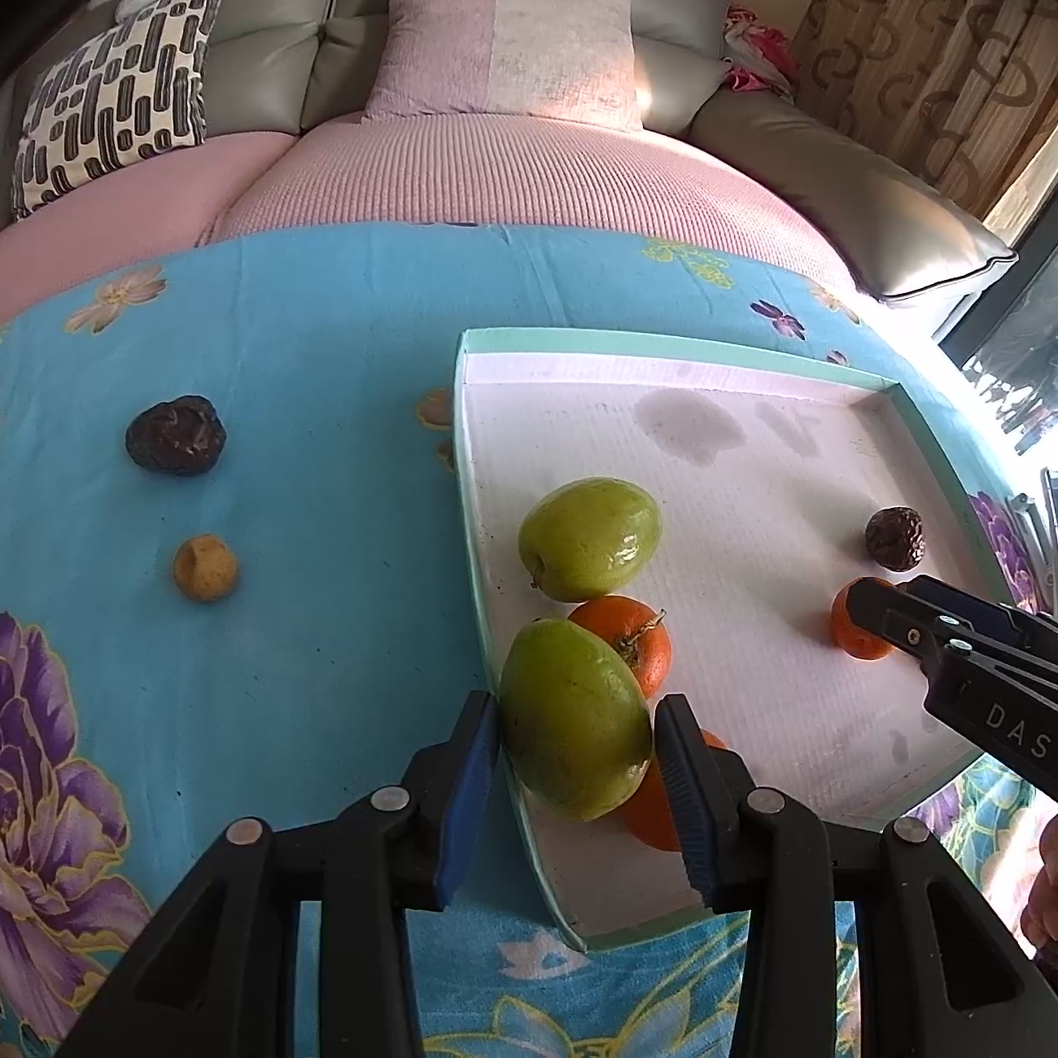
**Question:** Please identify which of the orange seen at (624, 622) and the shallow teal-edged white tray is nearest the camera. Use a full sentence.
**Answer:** Depth-wise, of the orange seen at (624, 622) and the shallow teal-edged white tray, the nearer is the orange.

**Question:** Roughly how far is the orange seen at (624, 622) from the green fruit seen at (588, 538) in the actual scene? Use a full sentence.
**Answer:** The segment joining the orange seen at (624, 622) and the green fruit seen at (588, 538) has a length of 2.8cm.

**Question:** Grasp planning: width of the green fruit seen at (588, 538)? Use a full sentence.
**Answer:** The breadth of the green fruit seen at (588, 538) is about 4.8cm.

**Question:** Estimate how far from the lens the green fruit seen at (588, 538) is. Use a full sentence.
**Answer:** The camera is separated from the green fruit seen at (588, 538) by 15.1cm.

